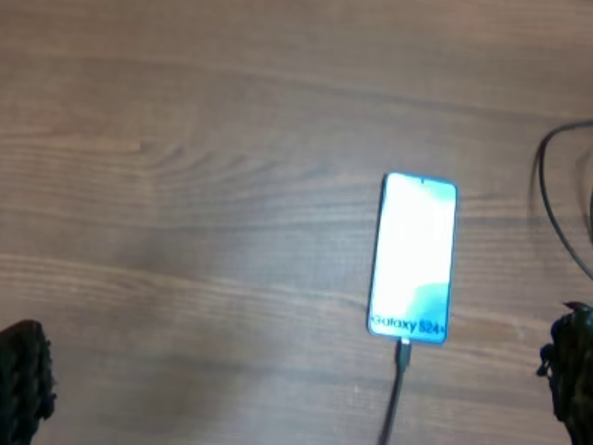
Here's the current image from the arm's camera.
Is the phone at (421,198) slimmer than 20 centimeters? Yes or no?
yes
left or right: which way should the phone at (421,198) move to be centred horizontally in the shot?
left
